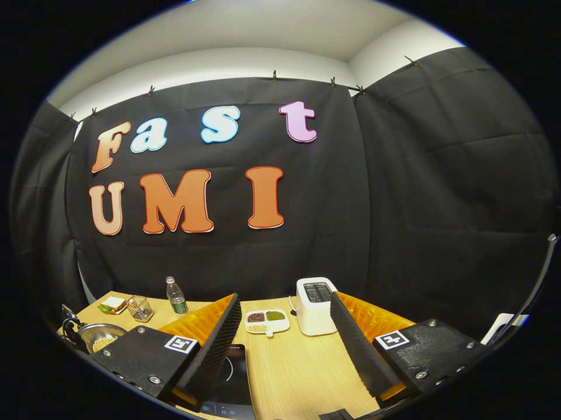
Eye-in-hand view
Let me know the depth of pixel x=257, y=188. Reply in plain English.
The distance from the camera to pixel x=257, y=188 is 78.4 cm.
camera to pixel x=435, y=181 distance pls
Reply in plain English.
In this image, the depth of pixel x=435, y=181 is roughly 56.4 cm.
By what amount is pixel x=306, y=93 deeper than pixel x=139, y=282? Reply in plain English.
The range offset of pixel x=306, y=93 beyond pixel x=139, y=282 is 18.6 cm.
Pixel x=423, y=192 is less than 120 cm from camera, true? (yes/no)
yes
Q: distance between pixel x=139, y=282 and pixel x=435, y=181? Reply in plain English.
In the real scene, pixel x=139, y=282 and pixel x=435, y=181 are separated by 146.0 cm, point to point.
